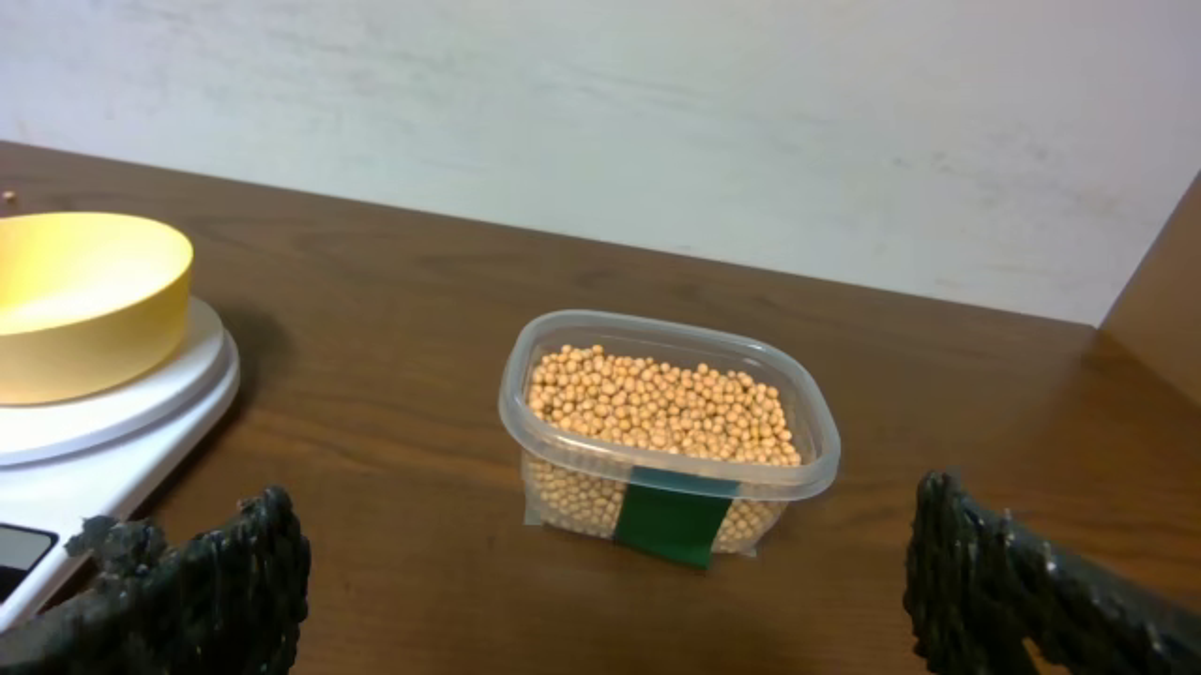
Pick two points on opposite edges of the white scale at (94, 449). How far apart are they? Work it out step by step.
Actual size ≈ 5.9 cm
Opposite edges: (40, 405), (140, 501)
Size in the image = sqrt((140 - 40)^2 + (501 - 405)^2) = 139 px
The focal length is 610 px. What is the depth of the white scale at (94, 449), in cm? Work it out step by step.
Distance from the camera = focal length * actual size / size in the image = 610 * 5.9 / 139 = 25.9 cm
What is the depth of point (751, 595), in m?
0.286
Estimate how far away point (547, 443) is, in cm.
25.2
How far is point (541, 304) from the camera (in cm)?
48.9
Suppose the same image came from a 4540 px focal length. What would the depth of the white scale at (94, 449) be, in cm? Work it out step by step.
Distance from the camera = focal length * actual size / size in the image = 4540 * 5.9 / 139 = 192.7 cm
